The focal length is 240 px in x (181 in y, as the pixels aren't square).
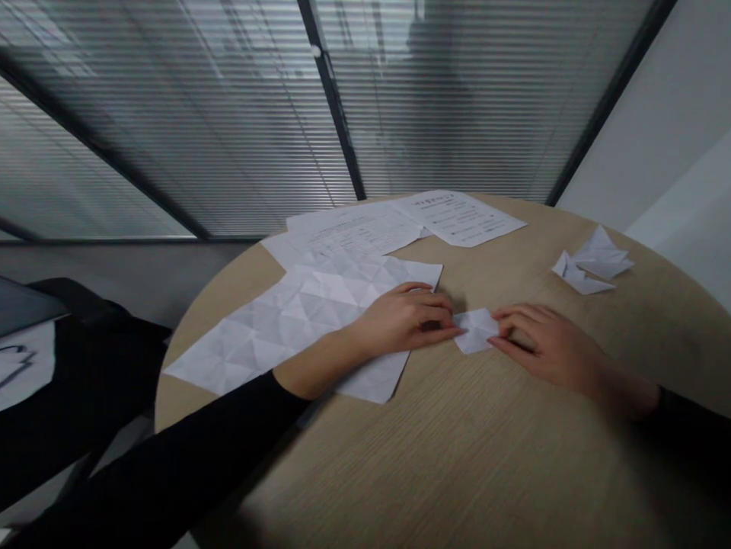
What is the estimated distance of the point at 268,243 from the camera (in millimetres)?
567

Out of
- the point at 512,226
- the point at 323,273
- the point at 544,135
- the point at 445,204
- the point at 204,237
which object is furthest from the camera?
the point at 204,237

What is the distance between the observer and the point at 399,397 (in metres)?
0.281

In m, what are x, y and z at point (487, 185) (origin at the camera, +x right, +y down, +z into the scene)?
(0.631, -0.621, 1.167)

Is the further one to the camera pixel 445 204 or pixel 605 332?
pixel 445 204

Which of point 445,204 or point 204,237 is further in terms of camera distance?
point 204,237

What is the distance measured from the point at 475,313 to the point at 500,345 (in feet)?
0.245

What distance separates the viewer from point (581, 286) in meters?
0.323

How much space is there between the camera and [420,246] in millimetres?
485

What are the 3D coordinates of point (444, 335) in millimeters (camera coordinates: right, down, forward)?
(100, 106, 299)

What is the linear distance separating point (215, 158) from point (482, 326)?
159.2cm

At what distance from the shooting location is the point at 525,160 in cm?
100.2

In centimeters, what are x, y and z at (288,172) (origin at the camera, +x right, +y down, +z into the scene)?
(-36.4, -67.7, 135.8)

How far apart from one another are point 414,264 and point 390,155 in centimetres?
100.2

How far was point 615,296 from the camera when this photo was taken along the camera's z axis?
30.8cm

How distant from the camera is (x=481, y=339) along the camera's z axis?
12.03 inches

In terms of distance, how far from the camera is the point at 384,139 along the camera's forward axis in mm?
1094

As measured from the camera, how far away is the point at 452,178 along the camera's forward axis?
3.846 ft

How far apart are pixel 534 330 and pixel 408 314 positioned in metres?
0.156

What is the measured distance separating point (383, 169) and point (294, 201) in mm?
580

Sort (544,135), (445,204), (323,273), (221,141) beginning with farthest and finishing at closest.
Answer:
1. (221,141)
2. (544,135)
3. (445,204)
4. (323,273)

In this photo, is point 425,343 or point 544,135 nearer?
point 425,343

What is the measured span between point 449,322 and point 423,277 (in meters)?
0.135
